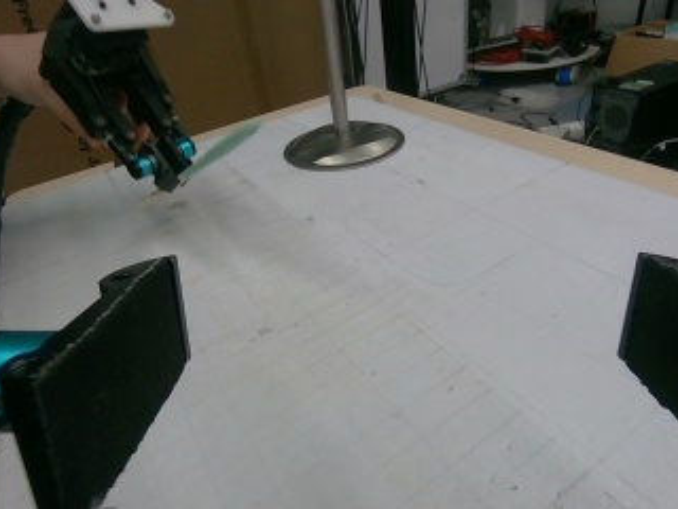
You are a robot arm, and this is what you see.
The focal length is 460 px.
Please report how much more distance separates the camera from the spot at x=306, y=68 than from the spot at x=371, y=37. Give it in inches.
That's about 17.9 inches.
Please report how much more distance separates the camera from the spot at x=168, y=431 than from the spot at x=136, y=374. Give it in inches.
That's about 7.0 inches.
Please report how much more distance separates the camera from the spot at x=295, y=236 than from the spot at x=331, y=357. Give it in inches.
That's about 4.9 inches.
